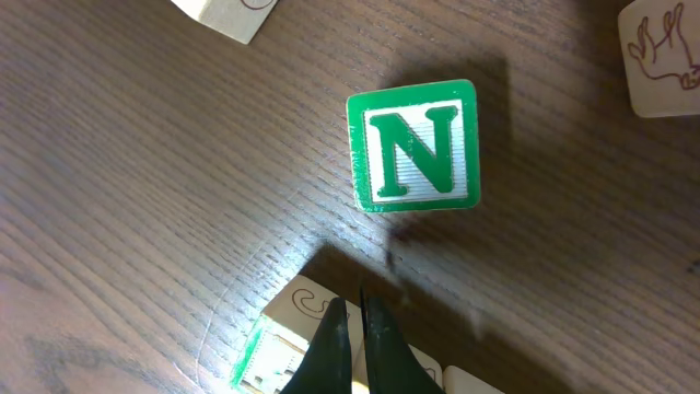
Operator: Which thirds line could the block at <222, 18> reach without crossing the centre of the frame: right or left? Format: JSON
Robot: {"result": "left"}
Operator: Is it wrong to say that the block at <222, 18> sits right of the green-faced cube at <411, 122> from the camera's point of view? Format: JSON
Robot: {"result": "yes"}
